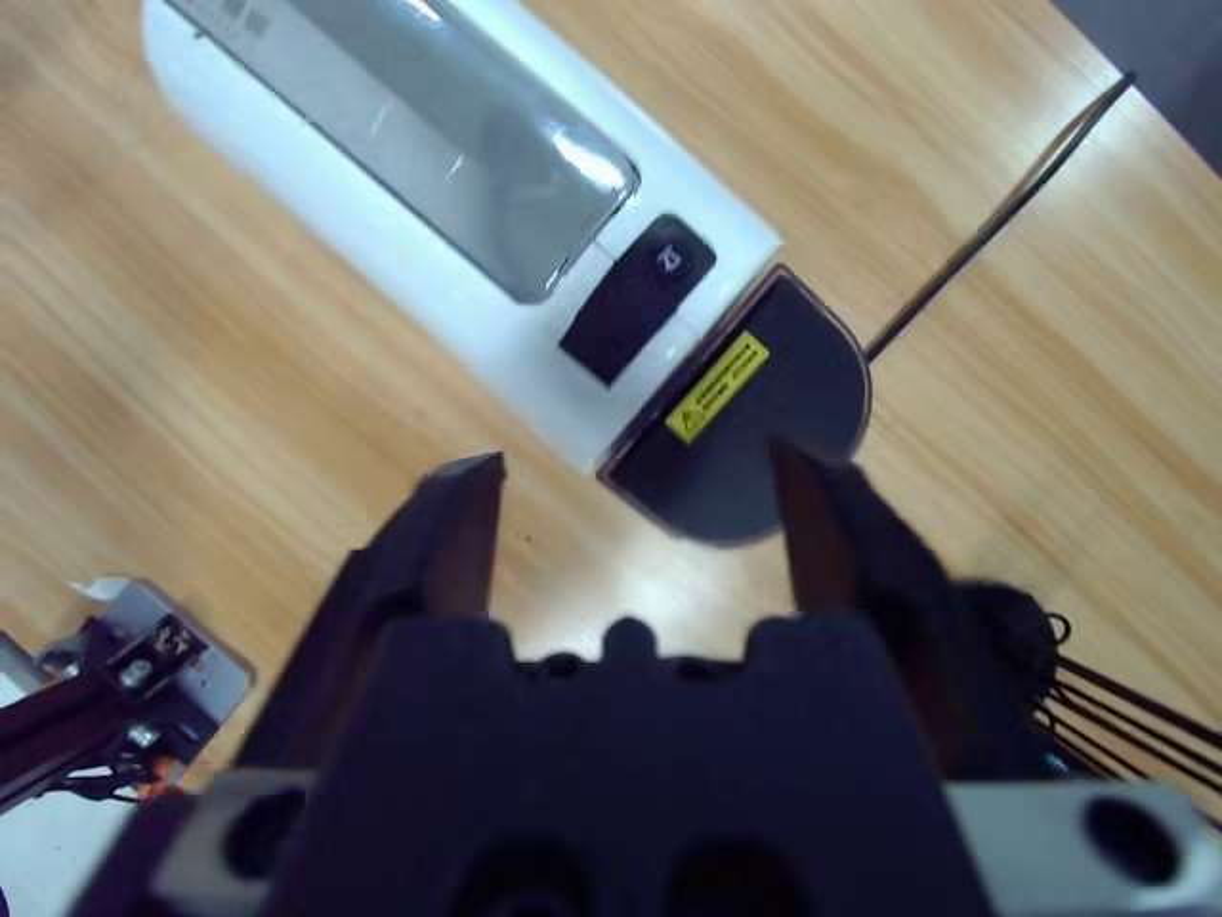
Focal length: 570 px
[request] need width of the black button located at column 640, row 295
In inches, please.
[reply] 0.8 inches
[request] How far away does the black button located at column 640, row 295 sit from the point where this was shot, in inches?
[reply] 6.1 inches
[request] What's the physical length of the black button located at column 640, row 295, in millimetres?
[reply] 47 millimetres
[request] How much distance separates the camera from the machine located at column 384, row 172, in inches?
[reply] 6.2 inches
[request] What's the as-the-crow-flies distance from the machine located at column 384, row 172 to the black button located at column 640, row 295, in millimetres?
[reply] 80 millimetres
